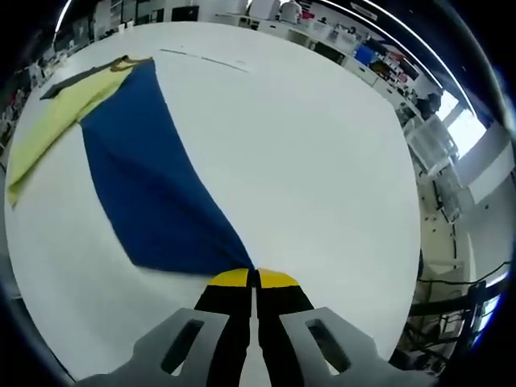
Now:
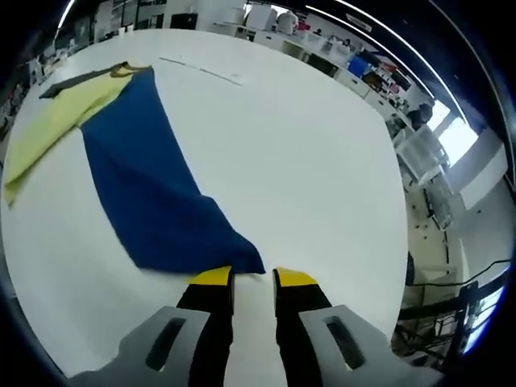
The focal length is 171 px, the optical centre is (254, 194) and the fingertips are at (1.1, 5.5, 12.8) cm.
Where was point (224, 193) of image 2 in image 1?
[227, 185]
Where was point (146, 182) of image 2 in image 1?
[146, 175]
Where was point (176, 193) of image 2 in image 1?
[177, 189]
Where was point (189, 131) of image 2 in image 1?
[191, 121]
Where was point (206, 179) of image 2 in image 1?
[208, 170]
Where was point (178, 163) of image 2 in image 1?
[179, 155]
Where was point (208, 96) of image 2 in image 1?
[211, 84]
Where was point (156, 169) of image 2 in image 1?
[156, 161]
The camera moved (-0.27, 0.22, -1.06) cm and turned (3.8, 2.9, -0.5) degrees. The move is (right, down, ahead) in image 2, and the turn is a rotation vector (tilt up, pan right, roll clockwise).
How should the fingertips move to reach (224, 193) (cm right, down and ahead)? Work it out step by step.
In image 1: (227, 185)
Lens distortion: small
Corrected for the turn = (227, 185) rotated by (-3.8, -2.9, 0.5) degrees = (218, 196)
Shift in x = 218 - 224 = -6 px, too small to triangulate
Depth by eye ≈ 16.3 cm
Right of the camera = (x - centre x) * depth / focal length = (224 - 254) * 16.3 / 171 = -2.9 cm
Down from the camera = (y - centre y) * depth / focal length = (193 - 194) * 16.3 / 171 = -0.1 cm
From the fingertips = (right, down, depth) - fingertips = (-2.9, -0.1, 16.3) - (1.1, 5.5, 12.8) = (-4.0, -5.6, 3.5) cm
Between the fingers? no
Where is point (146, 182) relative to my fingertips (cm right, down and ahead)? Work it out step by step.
In image 1: (146, 175)
Lens distortion: large, but it mostly cancels out here
Corrected for the turn = (146, 175) rotated by (-3.8, -2.9, 0.5) degrees = (134, 185)
Shift in x = 134 - 146 = -12 px
Pixels from centre = 134 - 254 = -120 px
Depth = (focal length * move right - pixels from centre * move ahead) / shift = (171 * (-0.27) - (-120) * (-1.06)) / (-12) = (-46.17 - 127.2) / (-12) = -173.37 / (-12) = 14.4 cm
Right of the camera ≈ -10.7 cm
Down from the camera ≈ -1.1 cm
From the fingertips = (right, down, depth) - fingertips = (-10.7, -1.1, 14.4) - (1.1, 5.5, 12.8) = (-11.8, -6.6, 1.6) cm
Between the fingers? no
